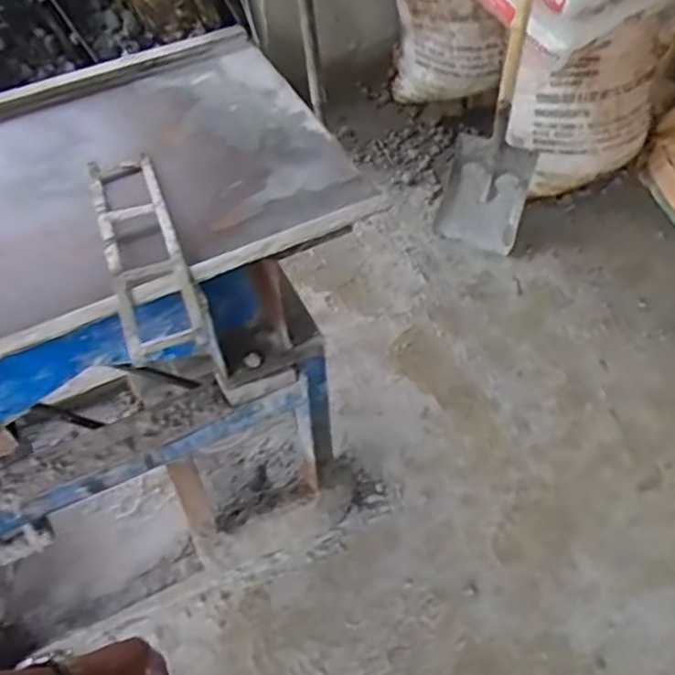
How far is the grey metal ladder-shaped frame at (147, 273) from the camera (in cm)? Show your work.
Edges: (94, 162), (143, 365)
Physical size ≈ 25.9 cm
Size in pixels = √((143 - 94)² + (365 - 162)²) = 209 px
Focal length ≈ 690 px
Distance from the camera = focal length · physical size / size in pixels = 690 · 25.9 / 209 = 85.5 cm
